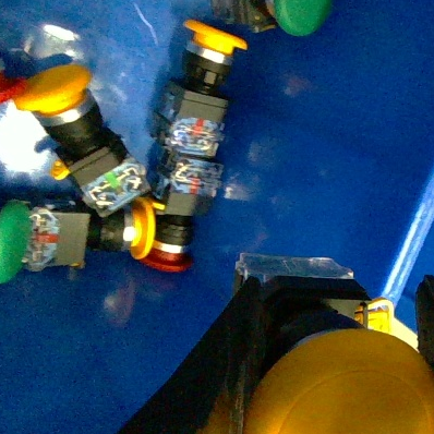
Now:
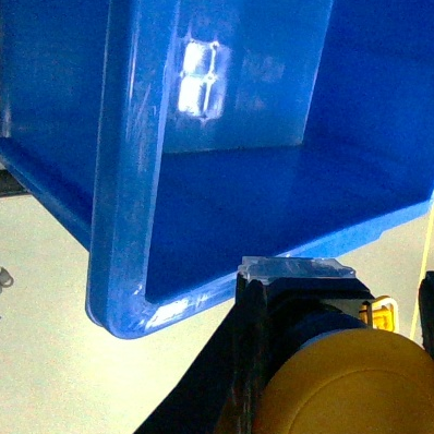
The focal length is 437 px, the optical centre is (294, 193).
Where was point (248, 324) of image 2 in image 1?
on the gripper
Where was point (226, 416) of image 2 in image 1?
on the gripper
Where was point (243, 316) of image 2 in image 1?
on the gripper
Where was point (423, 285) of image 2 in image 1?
on the gripper
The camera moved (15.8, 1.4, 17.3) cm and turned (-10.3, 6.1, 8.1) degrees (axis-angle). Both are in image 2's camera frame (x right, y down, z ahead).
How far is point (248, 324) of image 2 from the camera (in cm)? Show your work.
Same point in image 1: it moves with the camera, so can't triangulate
Estimated depth ≈ 7.5 cm
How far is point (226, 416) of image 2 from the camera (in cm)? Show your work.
Same point in image 1: it moves with the camera, so can't triangulate
Estimated depth ≈ 6.0 cm
